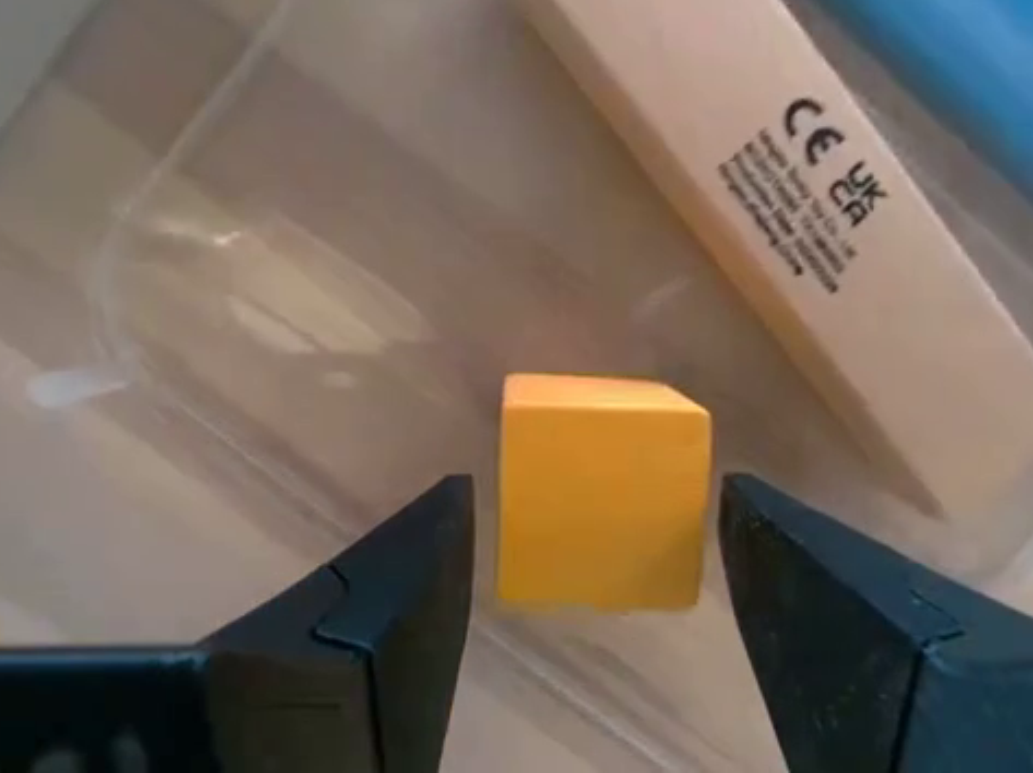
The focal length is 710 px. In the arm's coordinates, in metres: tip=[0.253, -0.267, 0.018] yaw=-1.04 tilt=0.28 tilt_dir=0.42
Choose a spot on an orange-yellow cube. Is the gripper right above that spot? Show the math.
Orange-yellow cube: pixel (603, 472)
Where the gripper would land: (605, 503)
Offset right in the image ≈ -0.002 m
Offset up in the image ≈ 0.007 m
Image right, in the arm's axes = (cos(yaw), sin(yaw)) = (cos(-1.04), sin(-1.04)) = (0.506, -0.862)
Image up, in the arm's axes = (-sin(yaw), cos(yaw)) = (0.862, 0.506)
Move = offset right × image right + offset up × image up = -0.002 × (0.506, -0.862) + 0.007 × (0.862, 0.506) = (0.005, 0.005) m
Goal = tip + move = (0.253, -0.267) + (0.005, 0.005) = (0.258, -0.262) m
Length of the move = √(0.005² + 0.005²) = 0.007 m
Lined up (within 0.02 m)? 0.007 < 0.02, so yes
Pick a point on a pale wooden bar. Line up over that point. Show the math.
Pale wooden bar: pixel (785, 228)
Where the gripper would land: (605, 503)
Offset right in the image ≈ 0.028 m
Offset up in the image ≈ 0.042 m
Image right, in the arm's axes = (cos(yaw), sin(yaw)) = (cos(-1.04), sin(-1.04)) = (0.506, -0.862)
Image up, in the arm's axes = (-sin(yaw), cos(yaw)) = (0.862, 0.506)
Move = offset right × image right + offset up × image up = 0.028 × (0.506, -0.862) + 0.042 × (0.862, 0.506) = (0.050, -0.003) m
Goal = tip + move = (0.253, -0.267) + (0.050, -0.003) = (0.303, -0.270) m
Length of the move = √(0.050² + (-0.003)²) = 0.050 m
Already lined up (within 0.02 m)? 0.050 ≥ 0.02, so no
